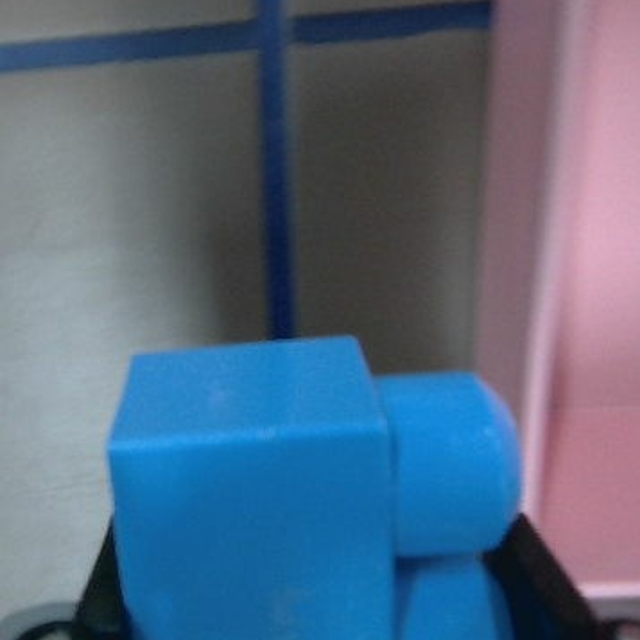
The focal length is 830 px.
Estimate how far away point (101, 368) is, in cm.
32.2
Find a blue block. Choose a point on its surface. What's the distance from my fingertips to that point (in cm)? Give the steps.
Where the fingertips would meet: pixel (327, 540), depth ≈ 16.0 cm
Blue block: pixel (248, 450), depth ≈ 11.3 cm
Ahead = object depth − fingertip depth = 11.3 − 16.0 = -4.7 cm
Right of the fingertips ≈ -1.4 cm
Down from the fingertips ≈ -3.0 cm
Distance = √(ahead² + right² + down²) = √((-4.7)² + (-1.4)² + (-3.0)²) = 5.7 cm
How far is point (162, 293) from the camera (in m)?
0.32
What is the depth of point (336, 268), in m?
0.31
